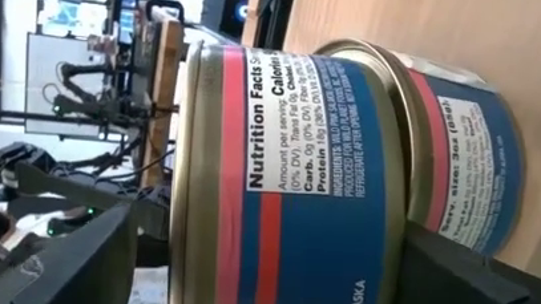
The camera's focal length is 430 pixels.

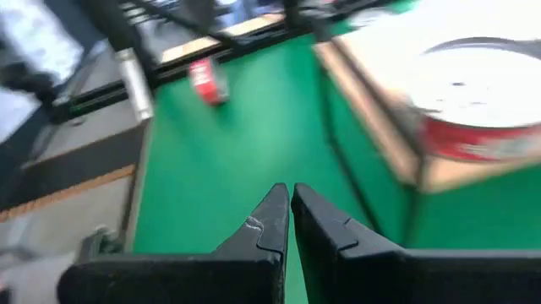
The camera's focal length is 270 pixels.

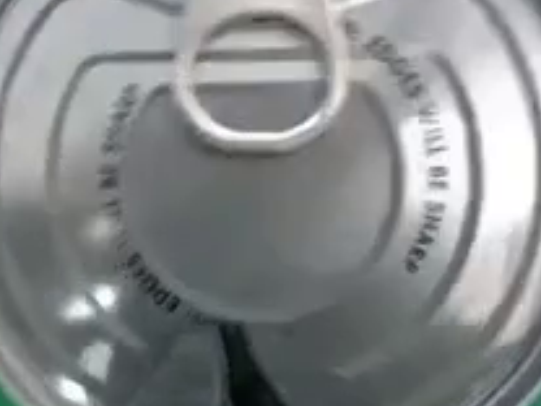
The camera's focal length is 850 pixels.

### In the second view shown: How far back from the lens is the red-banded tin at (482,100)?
The red-banded tin at (482,100) sits about 15.0 cm away.

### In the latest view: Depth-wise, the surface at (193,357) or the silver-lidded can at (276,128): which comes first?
The surface at (193,357) is the nearer one.

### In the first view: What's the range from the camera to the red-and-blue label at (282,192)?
About 8.6 cm from the camera.

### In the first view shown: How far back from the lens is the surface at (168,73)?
Somewhere near 158.2 cm.

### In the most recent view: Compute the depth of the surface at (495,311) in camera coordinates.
Depth: 12.8 cm.

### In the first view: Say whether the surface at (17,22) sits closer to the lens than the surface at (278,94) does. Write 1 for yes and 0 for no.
0

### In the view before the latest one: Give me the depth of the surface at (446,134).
I'd say 15.3 cm.

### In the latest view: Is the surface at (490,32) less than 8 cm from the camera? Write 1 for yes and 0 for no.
0

